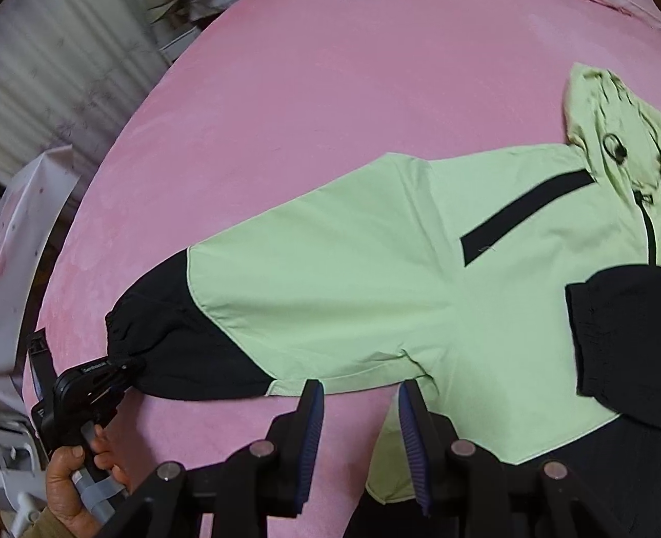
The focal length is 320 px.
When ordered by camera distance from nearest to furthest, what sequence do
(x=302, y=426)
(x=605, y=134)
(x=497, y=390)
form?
(x=302, y=426)
(x=497, y=390)
(x=605, y=134)

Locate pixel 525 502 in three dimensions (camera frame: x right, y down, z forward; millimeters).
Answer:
(50, 60, 53)

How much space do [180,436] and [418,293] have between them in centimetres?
31.2

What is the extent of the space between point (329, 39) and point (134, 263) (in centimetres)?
54.8

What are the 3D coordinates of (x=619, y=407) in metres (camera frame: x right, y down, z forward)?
(0.270, 0.122, 0.177)

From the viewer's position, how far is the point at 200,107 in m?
0.53

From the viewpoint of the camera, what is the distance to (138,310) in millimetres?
363

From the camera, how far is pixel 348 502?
226 mm

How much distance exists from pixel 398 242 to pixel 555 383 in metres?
0.20

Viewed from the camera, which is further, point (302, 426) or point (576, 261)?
point (576, 261)

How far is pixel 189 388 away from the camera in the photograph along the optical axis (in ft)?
1.00

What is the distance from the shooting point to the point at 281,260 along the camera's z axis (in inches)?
12.57

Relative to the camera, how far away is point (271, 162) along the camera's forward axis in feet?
1.33

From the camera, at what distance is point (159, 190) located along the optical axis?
46.4cm

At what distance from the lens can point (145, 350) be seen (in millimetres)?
343

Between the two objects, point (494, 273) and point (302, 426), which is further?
point (494, 273)

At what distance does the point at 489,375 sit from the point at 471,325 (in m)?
0.05

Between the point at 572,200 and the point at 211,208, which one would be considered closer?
the point at 572,200

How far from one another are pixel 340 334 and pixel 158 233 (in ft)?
1.08

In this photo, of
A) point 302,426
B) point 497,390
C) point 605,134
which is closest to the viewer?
point 302,426

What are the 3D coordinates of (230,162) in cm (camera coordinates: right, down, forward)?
(-14.9, -15.9, 43.1)

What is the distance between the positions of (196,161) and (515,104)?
49.4 centimetres

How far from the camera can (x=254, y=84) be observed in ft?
1.66
